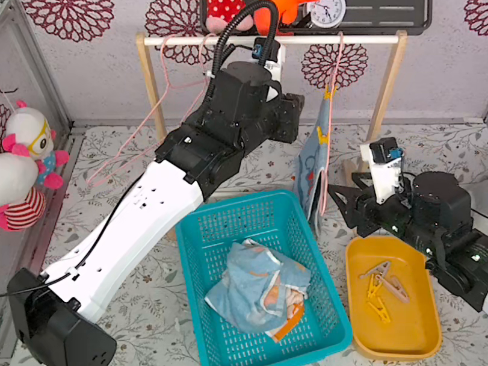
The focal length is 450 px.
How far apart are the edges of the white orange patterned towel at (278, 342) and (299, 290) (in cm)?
10.6
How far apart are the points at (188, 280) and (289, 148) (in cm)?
48.4
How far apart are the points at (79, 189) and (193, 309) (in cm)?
48.1
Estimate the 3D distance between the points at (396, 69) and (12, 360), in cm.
88.5
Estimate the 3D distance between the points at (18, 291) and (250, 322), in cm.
47.7
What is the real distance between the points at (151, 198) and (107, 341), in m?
0.158
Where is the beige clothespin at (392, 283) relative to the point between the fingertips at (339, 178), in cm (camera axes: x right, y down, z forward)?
14.1, 22.1, 17.2
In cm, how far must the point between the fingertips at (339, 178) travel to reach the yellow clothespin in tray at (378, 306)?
31.5
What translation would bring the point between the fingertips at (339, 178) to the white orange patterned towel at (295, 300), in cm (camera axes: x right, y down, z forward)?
-6.1, 24.6, 14.3
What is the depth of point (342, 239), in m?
1.013
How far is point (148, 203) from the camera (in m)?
0.485
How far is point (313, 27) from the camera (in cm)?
93.3
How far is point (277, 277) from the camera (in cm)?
86.9
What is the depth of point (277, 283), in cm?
86.4
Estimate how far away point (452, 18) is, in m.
1.050
